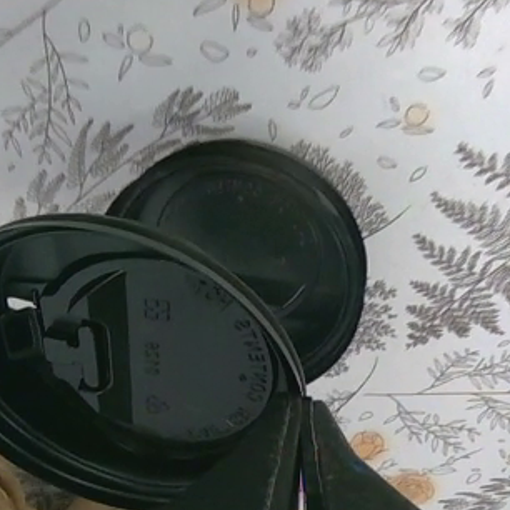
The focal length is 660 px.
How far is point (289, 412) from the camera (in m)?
0.128
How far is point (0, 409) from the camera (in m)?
0.167
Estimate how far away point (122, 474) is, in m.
0.174
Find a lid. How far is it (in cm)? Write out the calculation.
Position in the image: (244, 200)
Opposite edges: (169, 157), (359, 315)
Span in pixels = √((359 - 169)² + (315 - 157)²) = 247 px
Real span ≈ 8.9 cm
Distance = focal length × real span / span in pixels = 660 × 8.9 / 247 = 23.8 cm
